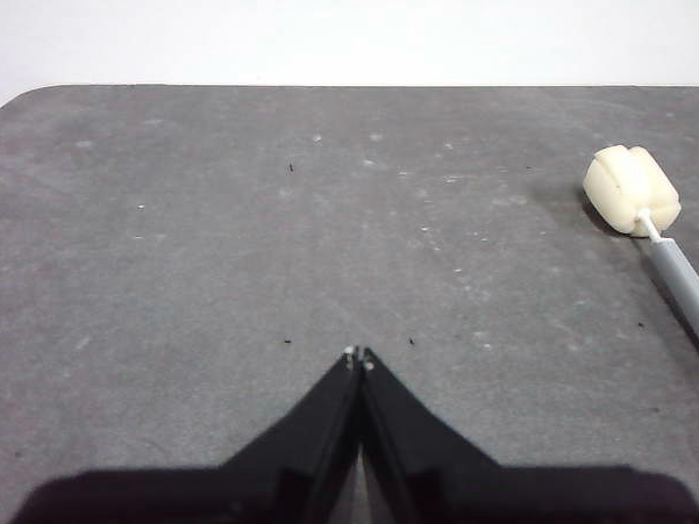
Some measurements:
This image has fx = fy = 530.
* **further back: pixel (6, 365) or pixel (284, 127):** Pixel (284, 127).
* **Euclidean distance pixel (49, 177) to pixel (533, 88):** 61.5 cm.
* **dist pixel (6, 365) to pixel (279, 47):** 53.5 cm.
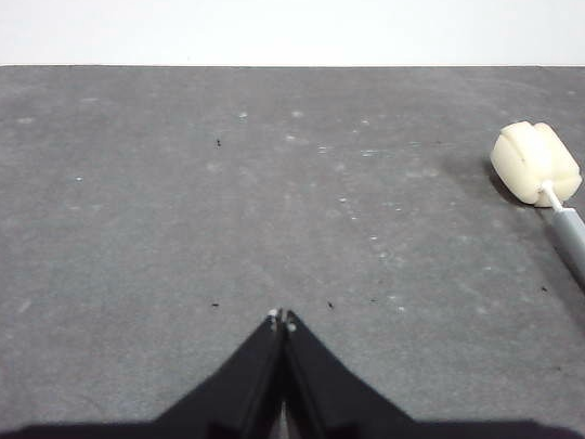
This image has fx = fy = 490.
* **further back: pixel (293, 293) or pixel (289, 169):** Pixel (289, 169).
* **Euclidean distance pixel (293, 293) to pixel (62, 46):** 56.7 cm.
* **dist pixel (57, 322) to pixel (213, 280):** 9.5 cm.
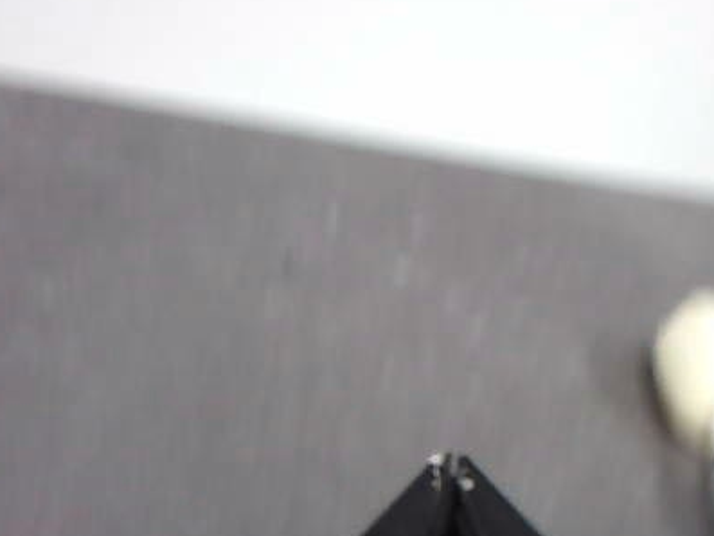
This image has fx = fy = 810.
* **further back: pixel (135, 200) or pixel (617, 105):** Pixel (617, 105).
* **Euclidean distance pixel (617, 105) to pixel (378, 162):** 23.0 cm.
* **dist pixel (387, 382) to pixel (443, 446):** 5.8 cm.
